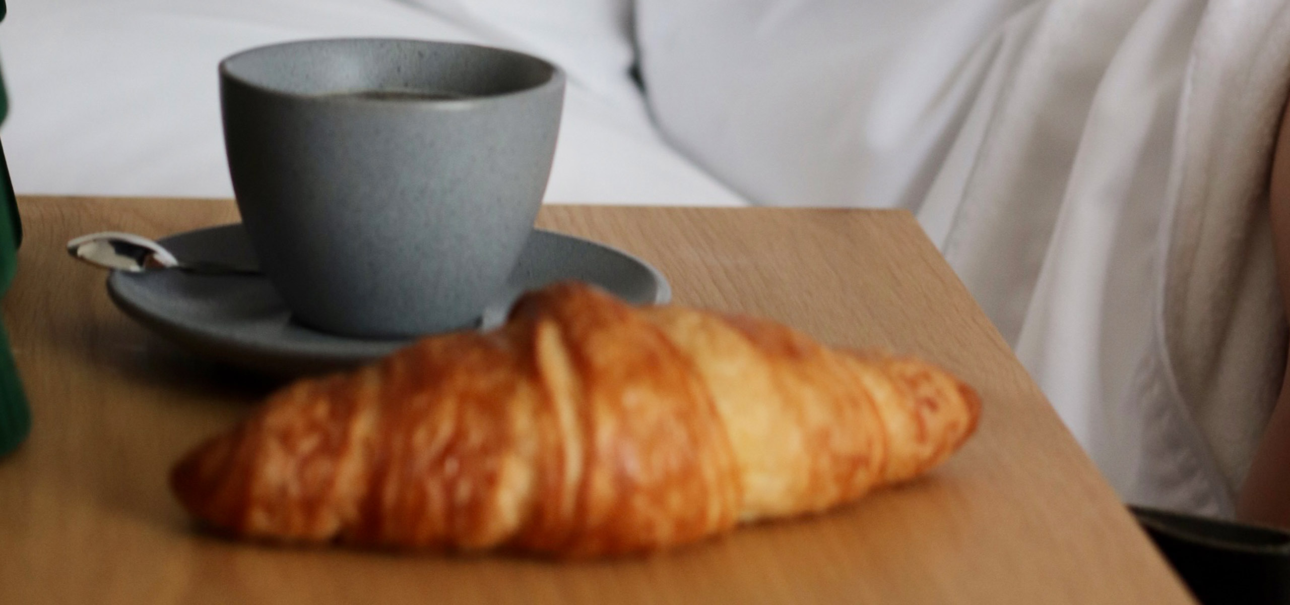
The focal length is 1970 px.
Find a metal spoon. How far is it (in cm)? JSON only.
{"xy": [139, 254], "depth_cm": 52.5}
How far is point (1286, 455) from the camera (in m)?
0.687
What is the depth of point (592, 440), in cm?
39.4
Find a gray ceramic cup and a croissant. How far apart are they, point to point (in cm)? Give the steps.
Gray ceramic cup: pixel (387, 176), depth ≈ 45.5 cm
Croissant: pixel (577, 437), depth ≈ 39.7 cm
Gap in the image plane ≈ 7.3 cm
Depth gap = 45.5 - 39.7 = 5.8 cm
Distance = √(gap in the image plane² + depth gap²) = √(7.3² + 5.8²) = 9.3 cm
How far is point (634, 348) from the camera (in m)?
0.407
